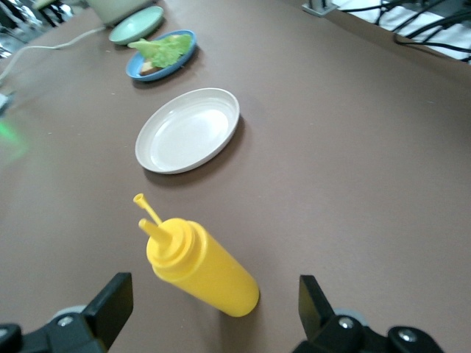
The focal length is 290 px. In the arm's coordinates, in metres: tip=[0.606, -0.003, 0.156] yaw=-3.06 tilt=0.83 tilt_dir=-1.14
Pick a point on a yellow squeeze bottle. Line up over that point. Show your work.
Yellow squeeze bottle: at (185, 257)
Spot straight below the gripper: (280, 326)
Gap right in the image ~ -0.030 m
Gap up in the image ~ 0.023 m
Image right, in the arm's axes = (cos(yaw), sin(yaw)) = (cos(-3.06), sin(-3.06)) = (-0.997, -0.082)
Image up, in the arm's axes = (-sin(yaw), cos(yaw)) = (0.082, -0.997)
Move = gap right * image right + gap up * image up = -0.030 * (-0.997, -0.082) + 0.023 * (0.082, -0.997) = (0.032, -0.020) m
Goal = tip + move = (0.606, -0.003) + (0.032, -0.020) = (0.638, -0.023) m
Distance to move = sqrt(0.032**2 + (-0.020)**2) = 0.038 m
Lined up to begin with (within 0.02 m)? 0.038 >= 0.02, so no
